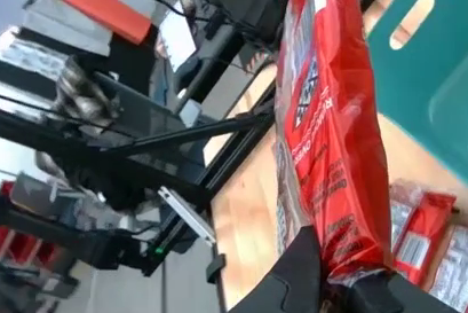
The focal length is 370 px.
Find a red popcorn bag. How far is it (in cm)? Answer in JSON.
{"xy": [425, 231], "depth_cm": 34.3}
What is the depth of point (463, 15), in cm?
38.4
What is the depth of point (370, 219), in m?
0.083
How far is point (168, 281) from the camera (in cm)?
259.3
